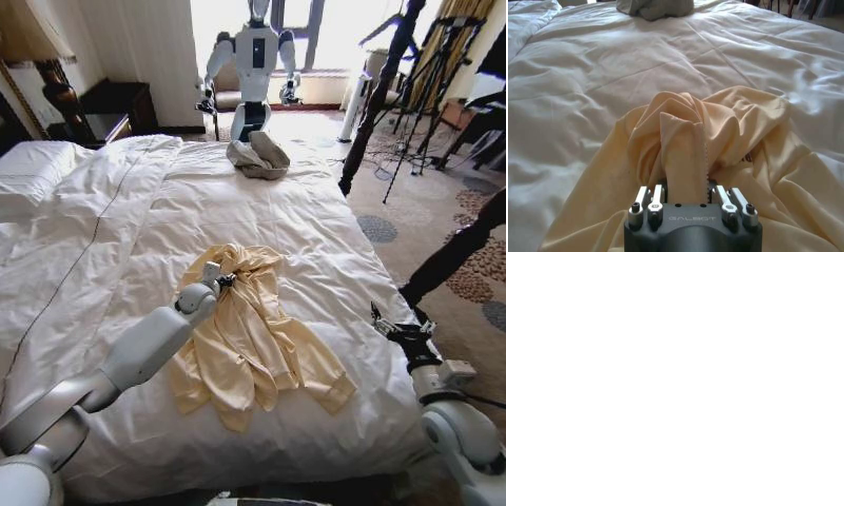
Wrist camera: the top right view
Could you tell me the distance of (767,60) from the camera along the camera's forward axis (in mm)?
436

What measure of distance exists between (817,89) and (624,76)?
0.44 metres

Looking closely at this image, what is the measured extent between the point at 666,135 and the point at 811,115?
27.3cm

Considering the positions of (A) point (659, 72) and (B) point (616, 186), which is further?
(A) point (659, 72)

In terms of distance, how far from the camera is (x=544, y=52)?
55.0cm

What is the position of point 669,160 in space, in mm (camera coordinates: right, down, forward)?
(-11, 28, 195)

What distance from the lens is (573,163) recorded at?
286 millimetres

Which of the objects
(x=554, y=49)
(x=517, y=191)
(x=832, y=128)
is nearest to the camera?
(x=517, y=191)

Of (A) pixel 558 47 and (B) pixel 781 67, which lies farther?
(A) pixel 558 47

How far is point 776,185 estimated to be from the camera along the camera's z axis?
189 mm

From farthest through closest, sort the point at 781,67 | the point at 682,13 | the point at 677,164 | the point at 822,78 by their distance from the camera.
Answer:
the point at 682,13
the point at 781,67
the point at 822,78
the point at 677,164

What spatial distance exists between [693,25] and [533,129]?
0.55 m

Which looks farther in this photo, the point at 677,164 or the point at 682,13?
the point at 682,13

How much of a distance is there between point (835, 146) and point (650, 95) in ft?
1.10

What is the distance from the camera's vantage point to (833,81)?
0.36 m

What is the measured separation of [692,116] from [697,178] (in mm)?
66

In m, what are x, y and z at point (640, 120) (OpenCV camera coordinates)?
(-0.054, -0.007, 0.240)

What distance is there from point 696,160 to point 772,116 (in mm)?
154

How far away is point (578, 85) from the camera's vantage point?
0.43 metres

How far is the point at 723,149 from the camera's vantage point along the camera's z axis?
0.697 ft

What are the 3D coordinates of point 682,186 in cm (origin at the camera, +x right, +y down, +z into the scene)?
(0.4, 4.8, 18.0)

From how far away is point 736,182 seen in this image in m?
0.20

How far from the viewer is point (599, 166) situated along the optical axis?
244mm
